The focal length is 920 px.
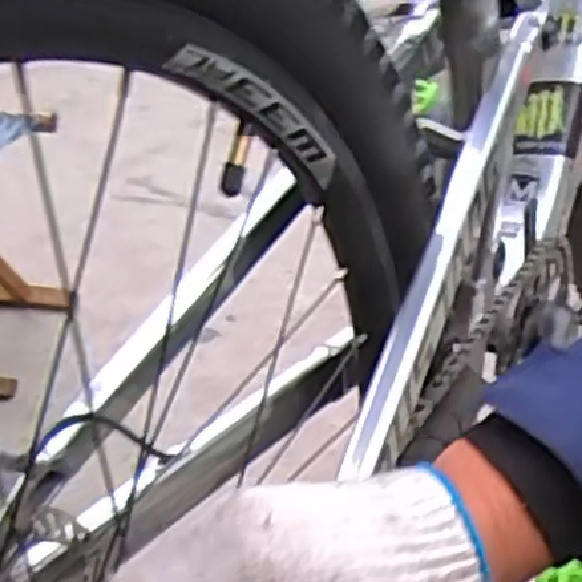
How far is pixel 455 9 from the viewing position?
56.7cm

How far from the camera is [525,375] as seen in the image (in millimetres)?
334

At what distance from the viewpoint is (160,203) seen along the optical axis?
1634 millimetres

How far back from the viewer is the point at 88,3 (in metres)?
0.296

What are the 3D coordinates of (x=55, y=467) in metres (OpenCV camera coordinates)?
(-0.111, 0.084, 0.431)

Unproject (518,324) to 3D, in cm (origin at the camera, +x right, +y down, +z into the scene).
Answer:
(15.6, 2.4, 63.1)

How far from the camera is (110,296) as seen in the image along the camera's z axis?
136.2cm

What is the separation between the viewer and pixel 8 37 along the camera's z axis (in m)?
0.275

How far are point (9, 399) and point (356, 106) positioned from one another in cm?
81.2

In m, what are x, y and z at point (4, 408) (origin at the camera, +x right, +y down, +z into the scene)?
(-0.348, 0.145, 1.120)

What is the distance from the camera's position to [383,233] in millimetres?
492

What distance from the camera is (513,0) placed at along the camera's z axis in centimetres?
61.1

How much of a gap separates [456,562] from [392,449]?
0.102 metres

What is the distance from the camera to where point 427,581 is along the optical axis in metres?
0.292
